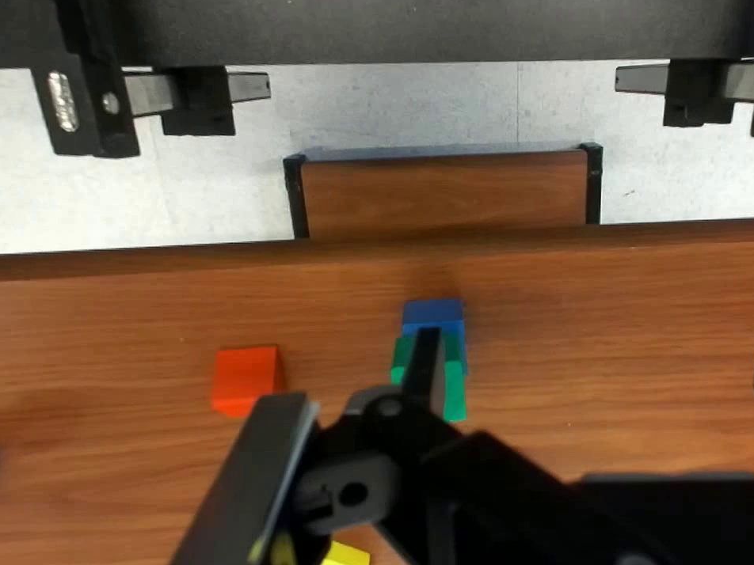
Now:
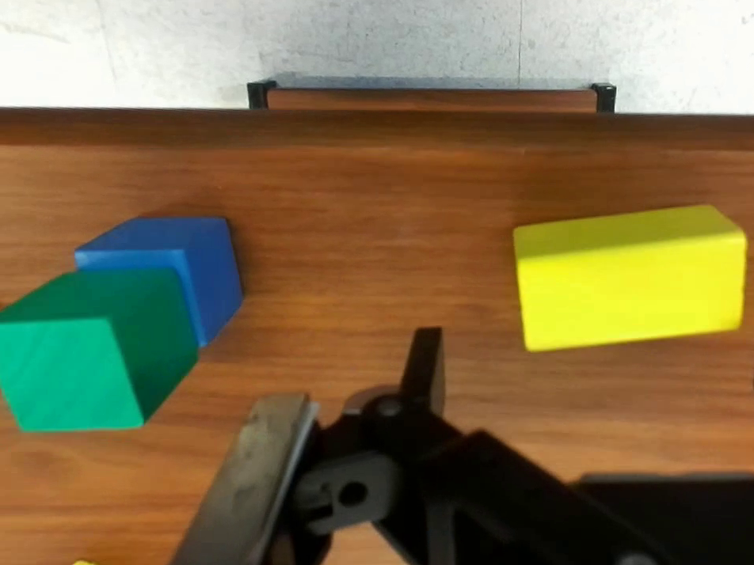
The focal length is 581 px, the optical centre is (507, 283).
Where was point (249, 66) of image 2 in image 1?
[281, 142]
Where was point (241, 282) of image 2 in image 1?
[466, 335]
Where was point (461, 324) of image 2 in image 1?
[596, 352]
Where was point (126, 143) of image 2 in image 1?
[410, 259]
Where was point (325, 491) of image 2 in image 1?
on the gripper
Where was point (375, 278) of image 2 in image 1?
[546, 328]
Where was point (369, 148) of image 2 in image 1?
[549, 253]
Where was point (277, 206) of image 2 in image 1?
[493, 289]
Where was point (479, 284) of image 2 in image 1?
[608, 327]
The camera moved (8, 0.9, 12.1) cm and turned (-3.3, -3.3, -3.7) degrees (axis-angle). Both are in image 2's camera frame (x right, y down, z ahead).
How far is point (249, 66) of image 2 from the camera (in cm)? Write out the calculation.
In image 1: (281, 142)
Lens distortion: small
With the camera's turn undone = (281, 142) rotated by (3.3, 3.3, 3.7) degrees = (326, 96)
Shift in x = 326 − 249 = 77 px
Pixels from centre = 326 − 507 = -181 px
Depth = (focal length × move right − pixels from centre × move ahead) / shift = (581 × 8 − (-181) × 12.1) / 77 = (4648 − (-2190.1)) / 77 = 6838.1 / 77 = 88.8 cm
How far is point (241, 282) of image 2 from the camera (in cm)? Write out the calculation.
In image 1: (466, 335)
Lens distortion: small
With the camera's turn undone = (466, 335) rotated by (3.3, 3.3, 3.7) degrees = (497, 300)
Shift in x = 497 − 241 = 256 px
Pixels from centre = 497 − 507 = -10 px
Depth = (focal length × move right − pixels from centre × move ahead) / shift = (581 × 8 − (-10) × 12.1) / 256 = (4648 − (-121)) / 256 = 4769 / 256 = 18.6 cm
